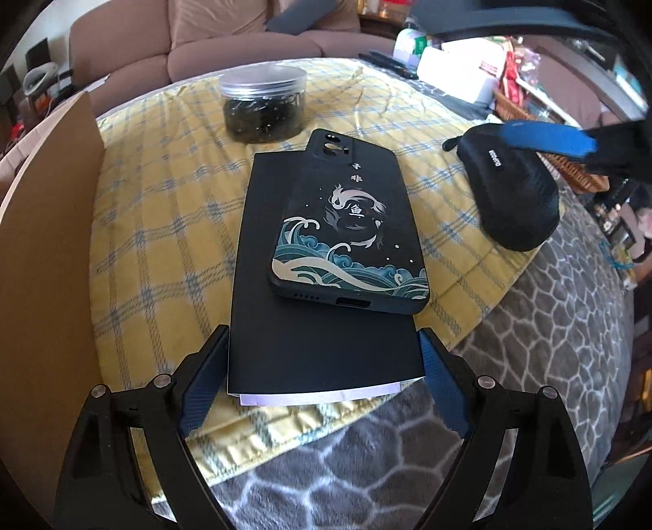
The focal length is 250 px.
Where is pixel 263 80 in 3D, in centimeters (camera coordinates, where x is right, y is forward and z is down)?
(-5.4, 17.4, -16.0)

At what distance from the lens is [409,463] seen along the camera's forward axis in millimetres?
87

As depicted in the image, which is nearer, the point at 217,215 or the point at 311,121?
the point at 217,215

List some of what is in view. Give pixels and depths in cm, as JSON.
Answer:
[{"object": "jar", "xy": [263, 104], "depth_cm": 17.7}, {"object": "phone case", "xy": [351, 228], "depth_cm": 12.3}]

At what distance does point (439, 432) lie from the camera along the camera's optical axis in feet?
0.315

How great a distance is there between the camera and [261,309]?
106mm

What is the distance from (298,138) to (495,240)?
197mm

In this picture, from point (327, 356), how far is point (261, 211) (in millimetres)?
88

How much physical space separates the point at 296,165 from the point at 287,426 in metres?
0.158

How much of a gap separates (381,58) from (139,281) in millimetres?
689

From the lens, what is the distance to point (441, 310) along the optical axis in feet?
0.437

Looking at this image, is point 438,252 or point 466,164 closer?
point 438,252

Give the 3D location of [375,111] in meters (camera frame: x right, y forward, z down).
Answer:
(0.066, 0.277, -0.195)

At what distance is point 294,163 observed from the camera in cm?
16.8

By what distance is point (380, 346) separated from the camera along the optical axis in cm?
10.0

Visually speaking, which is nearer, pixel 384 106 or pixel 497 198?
pixel 497 198

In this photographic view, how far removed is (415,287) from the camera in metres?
0.107

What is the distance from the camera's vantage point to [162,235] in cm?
14.0
